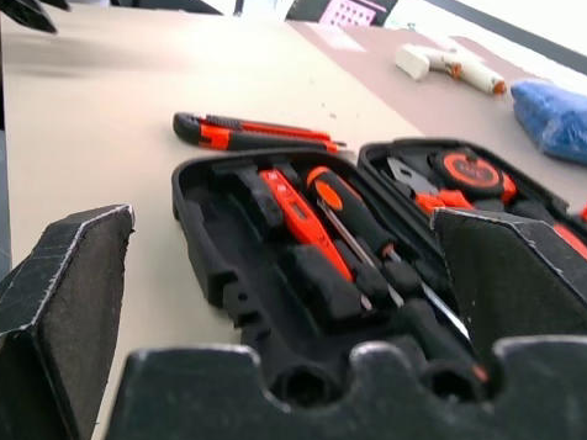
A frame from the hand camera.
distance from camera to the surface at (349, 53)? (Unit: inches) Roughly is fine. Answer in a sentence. Seen from the camera, the surface at (349, 53) lies at a depth of 28 inches.
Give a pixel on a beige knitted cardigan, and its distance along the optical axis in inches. I can't tell, because I don't see any beige knitted cardigan.
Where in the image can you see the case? (233, 236)
